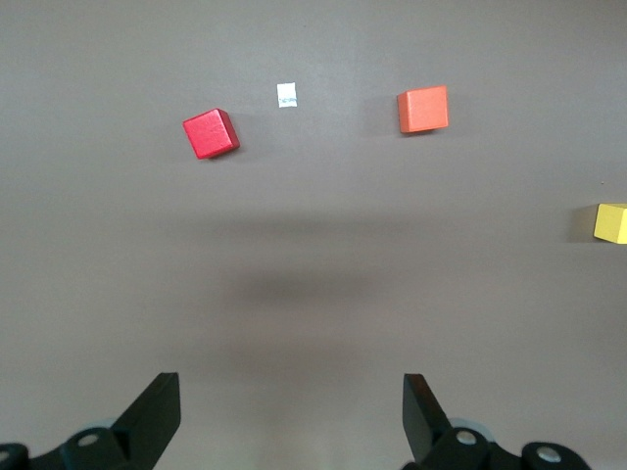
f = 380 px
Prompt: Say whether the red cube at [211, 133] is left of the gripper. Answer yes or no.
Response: yes

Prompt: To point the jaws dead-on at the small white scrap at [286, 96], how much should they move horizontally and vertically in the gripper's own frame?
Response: Move 3 centimeters left and 22 centimeters up.

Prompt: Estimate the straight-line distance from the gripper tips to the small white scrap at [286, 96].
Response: I estimate 42 centimeters.

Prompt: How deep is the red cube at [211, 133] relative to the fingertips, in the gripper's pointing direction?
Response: Around 32 centimeters to go.

